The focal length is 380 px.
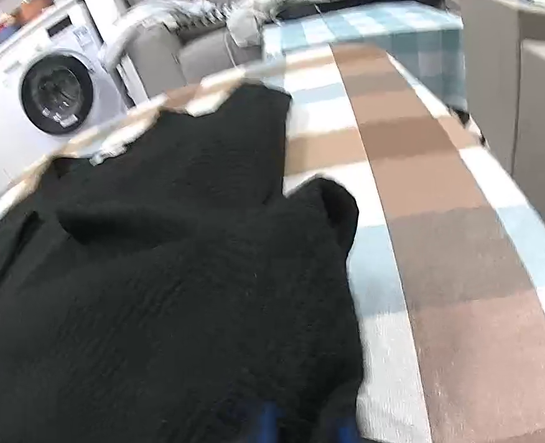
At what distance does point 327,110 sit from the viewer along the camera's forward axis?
363mm

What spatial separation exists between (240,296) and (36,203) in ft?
1.236

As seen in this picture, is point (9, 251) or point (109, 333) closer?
point (109, 333)

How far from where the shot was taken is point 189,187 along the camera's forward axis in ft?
0.923

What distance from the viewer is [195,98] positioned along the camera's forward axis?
0.530m

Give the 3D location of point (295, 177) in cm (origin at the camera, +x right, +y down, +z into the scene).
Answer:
(1.6, -3.3, 28.1)

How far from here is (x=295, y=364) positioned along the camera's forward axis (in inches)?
5.96

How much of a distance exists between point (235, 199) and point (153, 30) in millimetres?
1627

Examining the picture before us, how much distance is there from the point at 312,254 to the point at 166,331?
0.285 feet

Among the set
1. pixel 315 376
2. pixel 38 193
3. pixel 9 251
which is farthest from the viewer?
pixel 38 193

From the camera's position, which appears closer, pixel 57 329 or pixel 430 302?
pixel 430 302

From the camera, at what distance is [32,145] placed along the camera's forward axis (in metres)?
2.031

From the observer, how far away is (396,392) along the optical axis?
137mm

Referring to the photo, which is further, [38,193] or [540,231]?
[38,193]

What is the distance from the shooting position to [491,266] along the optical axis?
17.0cm

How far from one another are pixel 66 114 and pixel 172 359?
2156 mm

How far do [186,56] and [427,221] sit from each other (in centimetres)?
169.3

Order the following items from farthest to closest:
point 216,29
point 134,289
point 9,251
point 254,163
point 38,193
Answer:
1. point 216,29
2. point 38,193
3. point 9,251
4. point 254,163
5. point 134,289

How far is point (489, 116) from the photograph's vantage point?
2.626ft

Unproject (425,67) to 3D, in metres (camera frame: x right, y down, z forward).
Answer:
(0.439, -0.494, 1.033)

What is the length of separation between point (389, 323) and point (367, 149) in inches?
6.30

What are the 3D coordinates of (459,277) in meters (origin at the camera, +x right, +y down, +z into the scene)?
(0.092, 0.024, 0.171)

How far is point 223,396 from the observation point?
6.10 inches
